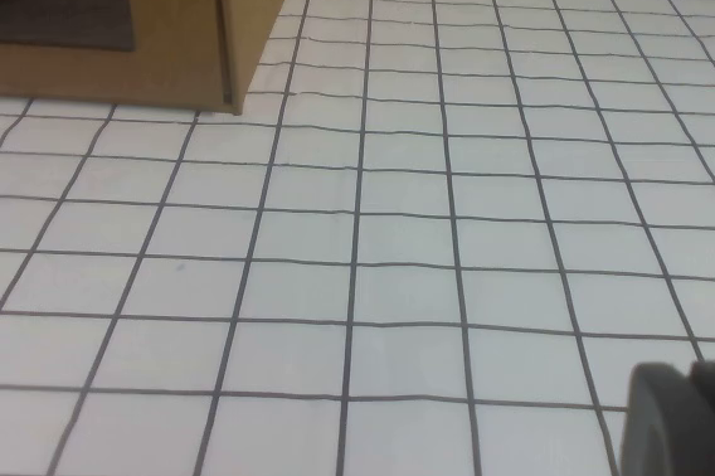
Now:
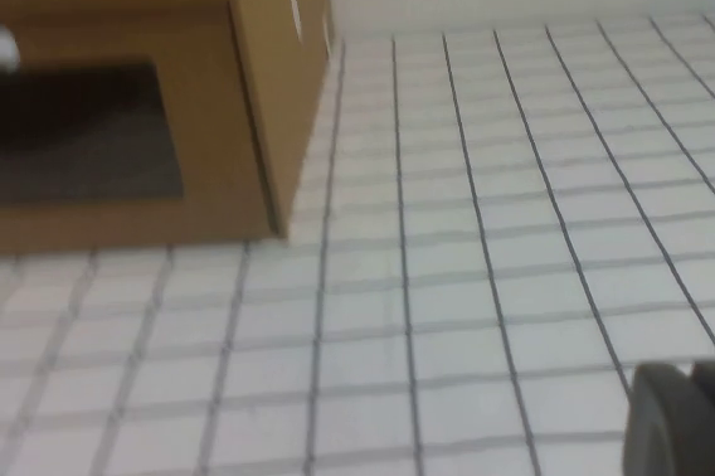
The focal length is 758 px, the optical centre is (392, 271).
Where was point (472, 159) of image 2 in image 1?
[443, 65]
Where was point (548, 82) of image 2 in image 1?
[530, 2]
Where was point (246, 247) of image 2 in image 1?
[196, 117]
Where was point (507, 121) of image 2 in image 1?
[484, 34]
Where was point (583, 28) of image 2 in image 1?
out of view
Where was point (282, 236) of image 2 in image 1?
[236, 111]
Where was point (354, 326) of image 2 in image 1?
[299, 212]
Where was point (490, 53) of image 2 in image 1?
out of view
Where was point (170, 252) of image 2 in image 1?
[114, 109]
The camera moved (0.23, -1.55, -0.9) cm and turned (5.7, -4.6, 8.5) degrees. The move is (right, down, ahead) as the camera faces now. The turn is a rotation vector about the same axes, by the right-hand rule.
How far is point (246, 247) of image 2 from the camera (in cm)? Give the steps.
Match in image 1: (196, 117)
Lens distortion: small
With the camera's turn undone = (196, 117) rotated by (-5.7, 4.6, -8.5) degrees = (247, 221)
Shift in y = 221 - 247 = -26 px
Pixels from centre = 221 - 271 = -50 px
Depth = (focal length * move down - pixels from centre * move ahead) / shift = (758 * (-1.55) - (-50) * (-0.9)) / (-26) = (-1174.9 - 45) / (-26) = -1219.9 / (-26) = 46.9 cm
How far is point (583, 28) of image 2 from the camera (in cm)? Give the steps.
Match in image 1: out of view, so can't triangulate
Depth ≈ 72.9 cm
